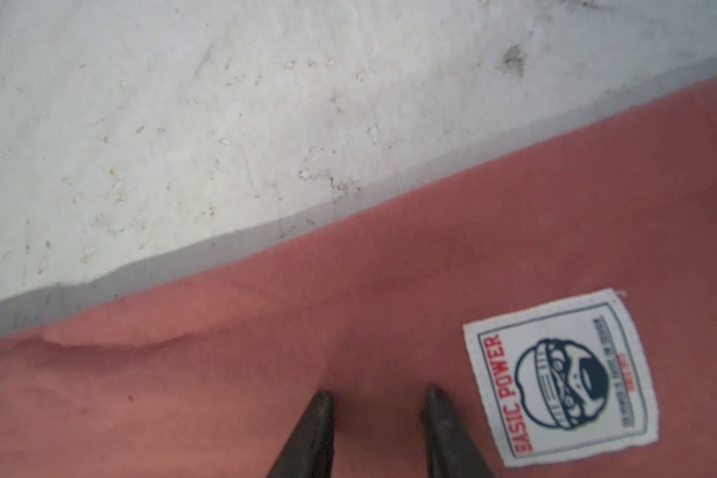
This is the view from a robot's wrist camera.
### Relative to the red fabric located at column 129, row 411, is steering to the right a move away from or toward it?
Away from

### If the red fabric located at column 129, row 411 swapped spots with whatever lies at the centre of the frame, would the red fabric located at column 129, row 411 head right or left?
Right

